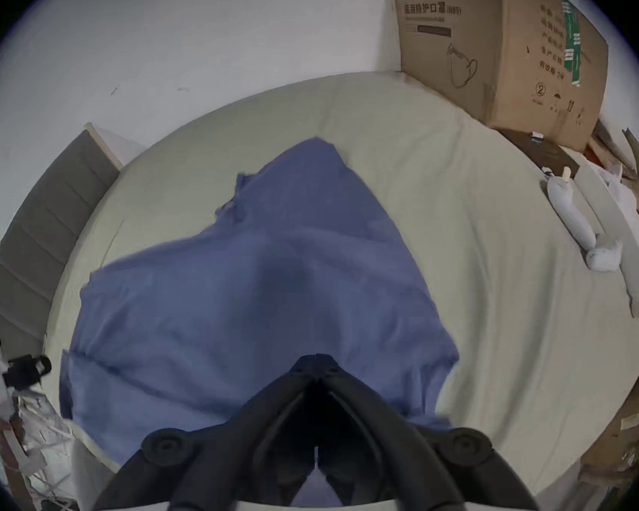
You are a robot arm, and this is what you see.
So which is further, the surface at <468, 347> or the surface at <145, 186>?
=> The surface at <145, 186>.
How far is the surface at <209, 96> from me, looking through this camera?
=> 70.1 cm.
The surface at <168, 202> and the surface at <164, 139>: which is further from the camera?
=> The surface at <164, 139>.
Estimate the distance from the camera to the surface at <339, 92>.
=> 52.2 cm.
